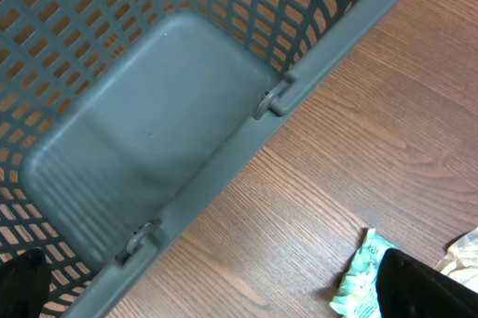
> How far is the teal packet displaced sideways from the gripper fingers, in m? Just the number. Count right as positive.
0.177
> Could you tell me how far to the left or right the grey plastic lattice basket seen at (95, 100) is from the fingers, in m? Just the number. Use signs: + is right.
-0.154
> by how far is the teal packet above or below the gripper axis in the wrist cam image
Give it in m. Just the number. Positive means down.
0.226
> How far in front of the tool tip does the grey plastic lattice basket sit along the tool axis, ignoring sideways offset, in m? Just the number.
0.370
